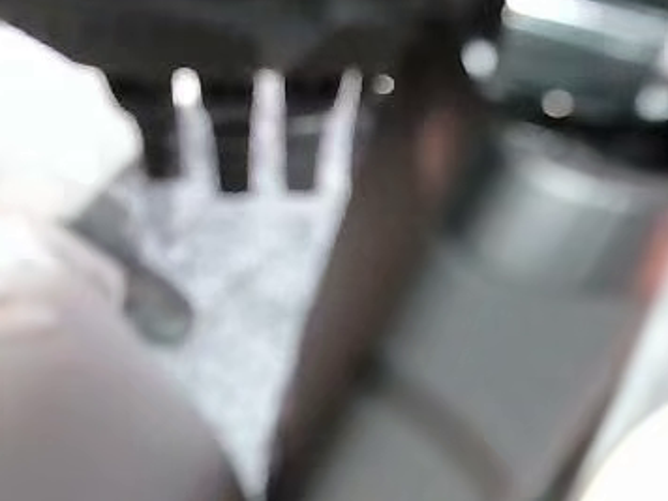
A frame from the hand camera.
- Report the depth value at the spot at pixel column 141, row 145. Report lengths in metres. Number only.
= 0.163
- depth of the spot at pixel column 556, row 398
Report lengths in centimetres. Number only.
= 6.7
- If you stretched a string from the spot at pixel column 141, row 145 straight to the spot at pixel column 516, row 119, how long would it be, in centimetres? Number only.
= 13.3
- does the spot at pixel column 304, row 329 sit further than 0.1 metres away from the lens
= No
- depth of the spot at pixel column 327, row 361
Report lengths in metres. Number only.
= 0.076
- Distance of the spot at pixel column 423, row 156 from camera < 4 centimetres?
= No
